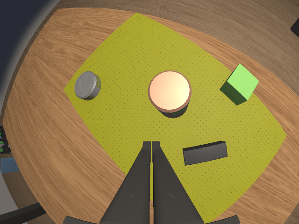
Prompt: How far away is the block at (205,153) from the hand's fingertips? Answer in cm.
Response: 17.5 centimetres

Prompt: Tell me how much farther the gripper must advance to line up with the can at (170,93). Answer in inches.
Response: 4.1 inches

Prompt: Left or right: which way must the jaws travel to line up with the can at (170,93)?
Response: right

